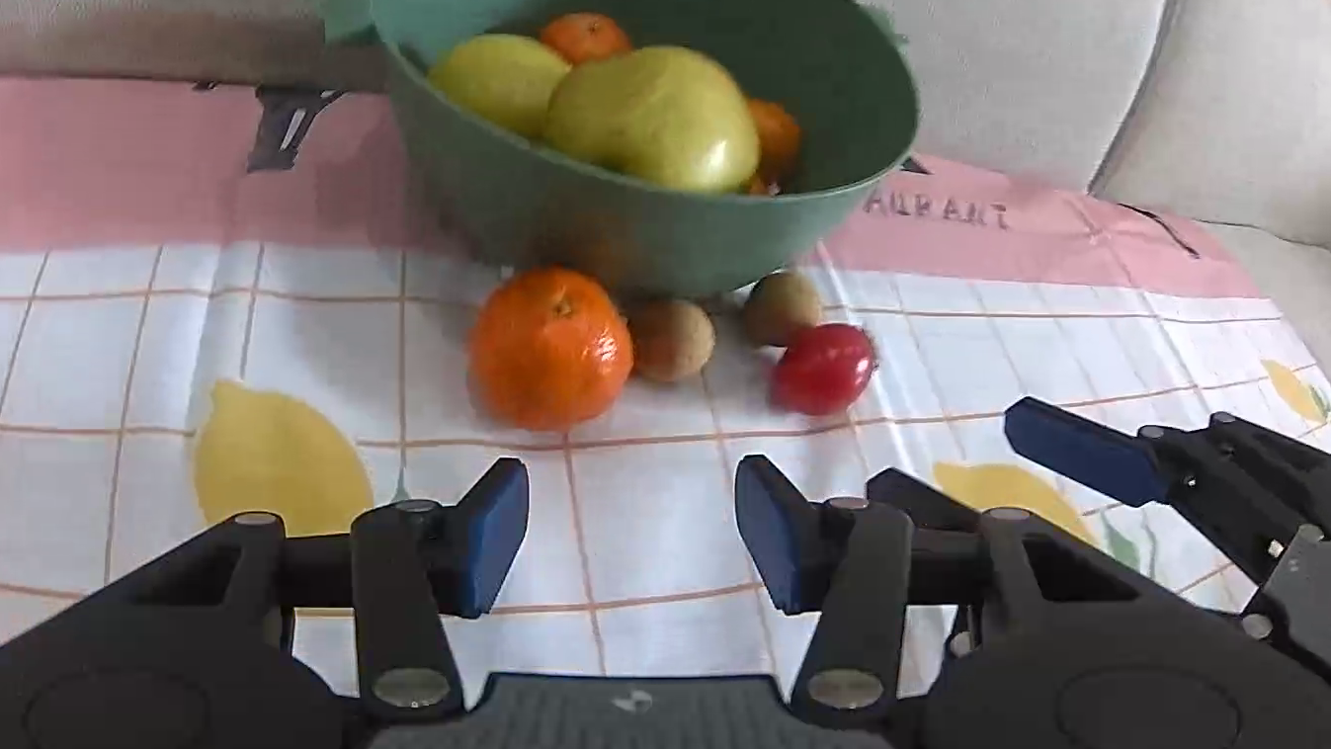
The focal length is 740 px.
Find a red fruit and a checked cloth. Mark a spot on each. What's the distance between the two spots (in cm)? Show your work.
Red fruit: pixel (822, 368), depth ≈ 22.9 cm
Checked cloth: pixel (35, 331), depth ≈ 18.0 cm
Offset in the image plane ≈ 25.6 cm
Depth offset = 22.9 − 18.0 = 4.9 cm
Straight-line distance = √(offset in the image plane² + depth offset²) = √(25.6² + 4.9²) = 26.1 cm
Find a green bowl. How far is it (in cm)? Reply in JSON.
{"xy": [677, 232], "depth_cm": 19.4}
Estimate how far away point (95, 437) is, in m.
0.168
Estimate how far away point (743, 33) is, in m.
0.320
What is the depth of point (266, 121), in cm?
27.3
